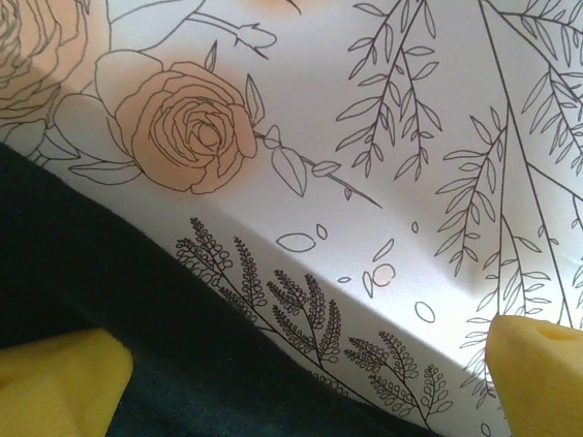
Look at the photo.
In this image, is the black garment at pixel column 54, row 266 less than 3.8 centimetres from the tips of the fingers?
No.
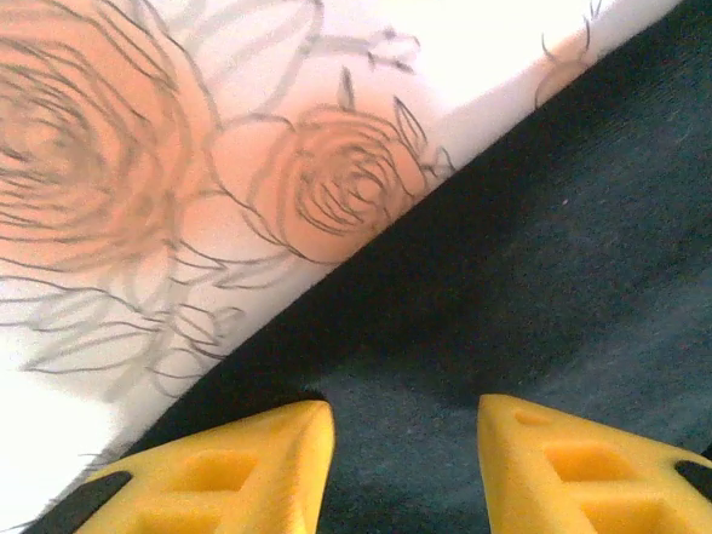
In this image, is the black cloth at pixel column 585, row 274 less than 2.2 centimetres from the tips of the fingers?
No.
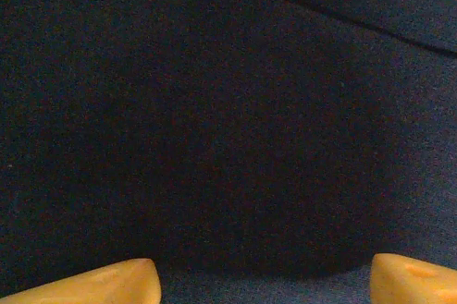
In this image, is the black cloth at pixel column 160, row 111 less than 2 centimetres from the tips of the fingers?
No.
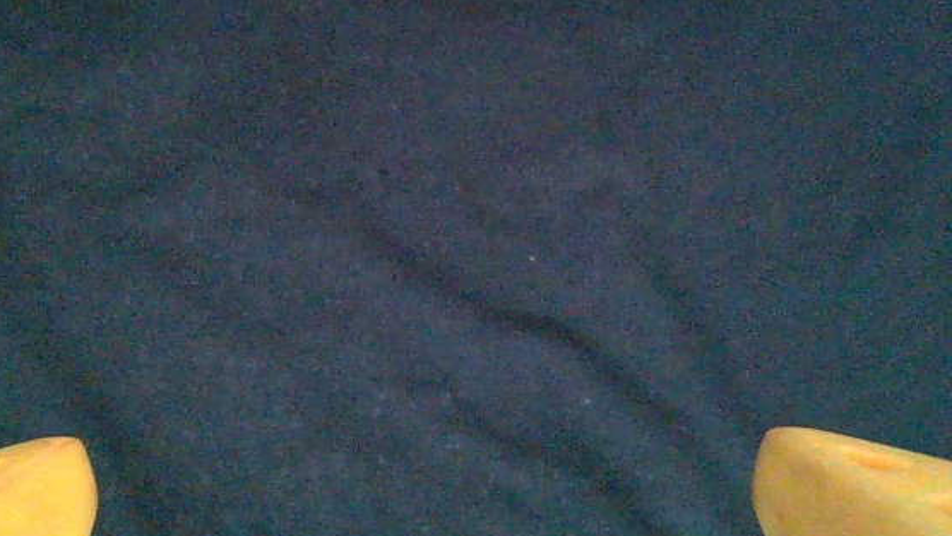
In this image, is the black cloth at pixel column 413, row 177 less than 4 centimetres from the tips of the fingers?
No.
